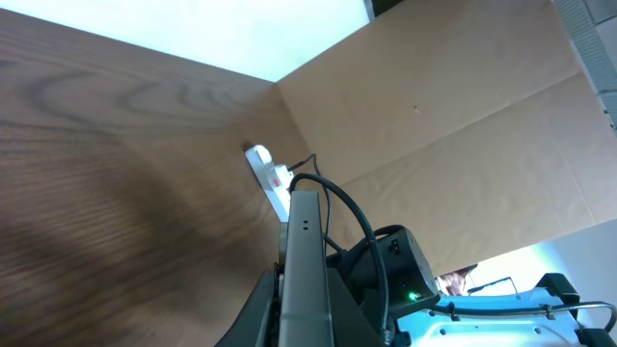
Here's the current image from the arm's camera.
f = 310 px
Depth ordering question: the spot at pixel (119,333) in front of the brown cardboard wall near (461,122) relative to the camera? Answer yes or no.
yes
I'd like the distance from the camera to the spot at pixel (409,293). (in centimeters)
Its depth is about 23.0 cm.
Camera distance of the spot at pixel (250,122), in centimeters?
Somewhere near 75.5 cm.
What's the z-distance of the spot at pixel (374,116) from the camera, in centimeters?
Close to 98.7 cm.
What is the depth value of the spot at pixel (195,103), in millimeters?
The spot at pixel (195,103) sits about 577 mm away.
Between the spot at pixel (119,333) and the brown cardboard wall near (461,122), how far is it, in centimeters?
It comes to 93.5 cm.
